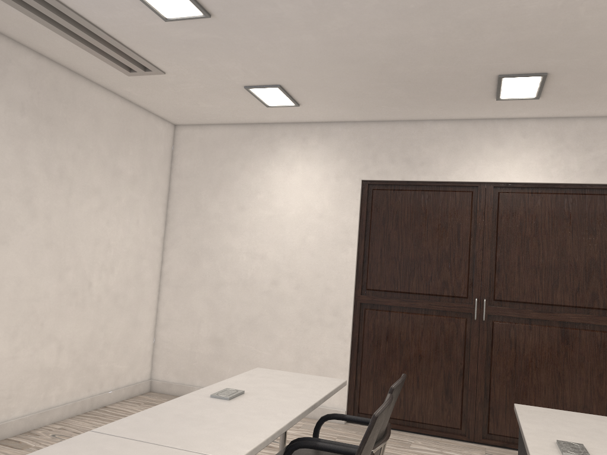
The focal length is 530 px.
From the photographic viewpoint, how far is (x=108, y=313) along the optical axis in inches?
196

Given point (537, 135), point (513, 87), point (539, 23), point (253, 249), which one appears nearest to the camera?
point (539, 23)

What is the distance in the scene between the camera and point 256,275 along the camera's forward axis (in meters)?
5.41

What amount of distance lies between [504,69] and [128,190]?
3.55 meters

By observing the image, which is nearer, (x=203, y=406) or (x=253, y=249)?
(x=203, y=406)

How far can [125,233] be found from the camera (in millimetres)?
5174

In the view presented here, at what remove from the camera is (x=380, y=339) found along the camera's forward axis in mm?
5000

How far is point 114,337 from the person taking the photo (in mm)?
5074

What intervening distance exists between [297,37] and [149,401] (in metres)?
3.78

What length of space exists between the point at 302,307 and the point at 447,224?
5.33 feet

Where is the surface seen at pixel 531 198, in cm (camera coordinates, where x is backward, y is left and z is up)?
(-471, -204, 26)

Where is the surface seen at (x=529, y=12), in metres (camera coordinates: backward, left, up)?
(-2.93, -1.26, 1.20)

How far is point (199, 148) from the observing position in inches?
227

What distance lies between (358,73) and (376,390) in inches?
114

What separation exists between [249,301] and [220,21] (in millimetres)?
2945

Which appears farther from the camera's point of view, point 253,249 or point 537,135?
point 253,249

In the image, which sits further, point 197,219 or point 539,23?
point 197,219

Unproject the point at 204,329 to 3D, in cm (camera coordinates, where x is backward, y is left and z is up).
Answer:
(-553, 104, -107)

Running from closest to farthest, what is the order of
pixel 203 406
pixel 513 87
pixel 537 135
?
pixel 203 406
pixel 513 87
pixel 537 135

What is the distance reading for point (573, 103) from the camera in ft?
14.1

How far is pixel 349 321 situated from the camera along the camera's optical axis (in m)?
5.06

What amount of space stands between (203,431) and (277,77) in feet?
9.81

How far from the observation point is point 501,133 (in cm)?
480
